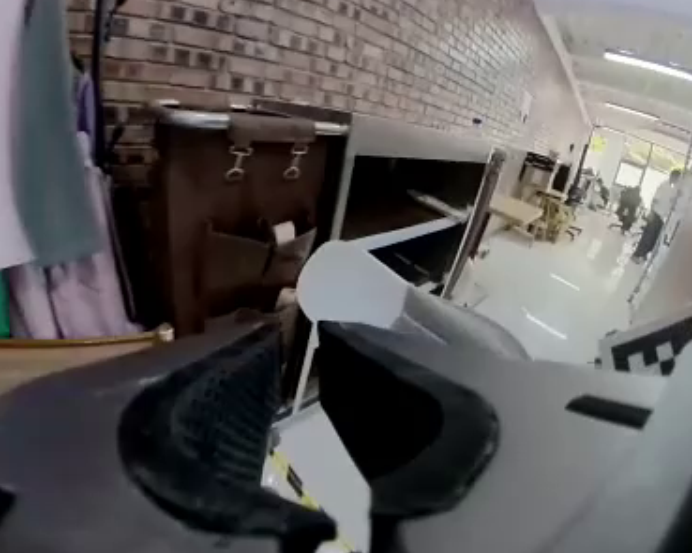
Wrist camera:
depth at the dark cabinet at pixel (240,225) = 485 mm
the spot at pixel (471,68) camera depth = 1469 mm
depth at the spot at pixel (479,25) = 1307 mm
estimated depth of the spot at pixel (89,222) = 308 mm
